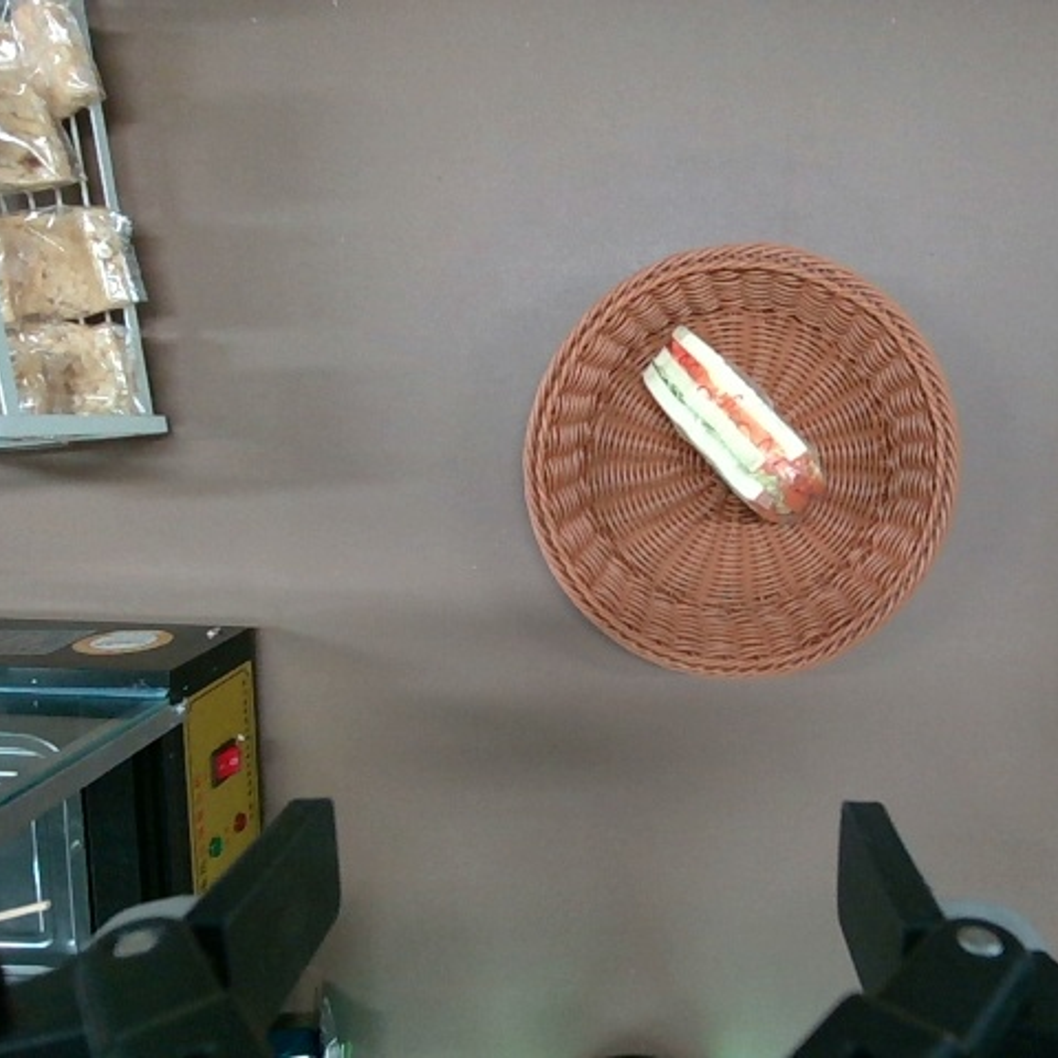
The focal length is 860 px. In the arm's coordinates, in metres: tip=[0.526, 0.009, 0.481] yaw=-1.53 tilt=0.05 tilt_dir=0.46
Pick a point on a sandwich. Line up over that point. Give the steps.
Sandwich: at (730, 426)
Going straight down, the gripper lands at: (650, 533)
Error right in the picture ≈ 0.052 m
Error up in the picture ≈ 0.076 m
Picture right, in the arm's axes = (cos(yaw), sin(yaw)) = (cos(-1.53), sin(-1.53)) = (0.041, -0.999)
Picture up, in the arm's axes = (-sin(yaw), cos(yaw)) = (0.999, 0.041)
Move = error right × picture right + error up × picture up = 0.052 × (0.041, -0.999) + 0.076 × (0.999, 0.041) = (0.078, -0.049) m
Target = tip + move = (0.526, 0.009) + (0.078, -0.049) = (0.604, -0.040) m
Distance to move = √(0.078² + (-0.049)²) = 0.092 m
Lined up already (within 0.02 m)? 0.092 ≥ 0.02, so no
